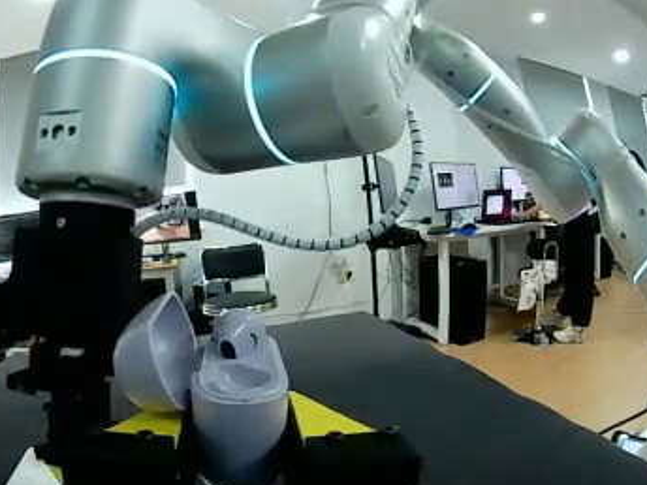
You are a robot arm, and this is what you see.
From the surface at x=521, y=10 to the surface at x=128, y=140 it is 3.66 m.
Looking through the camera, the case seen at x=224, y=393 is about 0.09 m away.
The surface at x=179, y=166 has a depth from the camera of 2.72 m.
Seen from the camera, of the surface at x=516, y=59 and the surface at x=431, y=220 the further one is the surface at x=516, y=59.
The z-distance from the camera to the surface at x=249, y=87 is 0.27 m.
